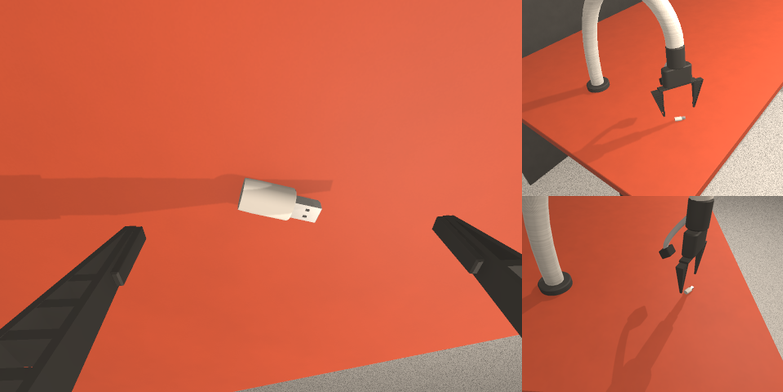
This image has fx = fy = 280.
Hey, which is nearer the camera, the spot at (40, 9) or the spot at (314, 184)? Use a full sentence.
=> Of the spot at (40, 9) and the spot at (314, 184), the one in front from the camera's view is the spot at (40, 9).
The spot at (147, 71) is it farther from camera than the spot at (137, 338)? True or false?
=> False
Tell me the distance from the viewpoint to the spot at (248, 185). Use a full sentence.
=> The distance from the camera to the spot at (248, 185) is 10.9 centimeters.
Judge whether the plug at (276, 202) lies more than 20 centimeters away from the camera. True or false?
=> False
how far the spot at (51, 59) from the plug at (276, 202)
Reply in plain English.
=> Straight-line distance, the spot at (51, 59) to the plug at (276, 202): 9.1 centimeters.
Would you say the spot at (51, 59) sits under 20 centimeters away from the camera? True or false?
=> True
How far from the camera would you say the spot at (438, 123) is? Use a full sentence.
=> From where the picture was taken, the spot at (438, 123) is about 10.2 centimeters away.
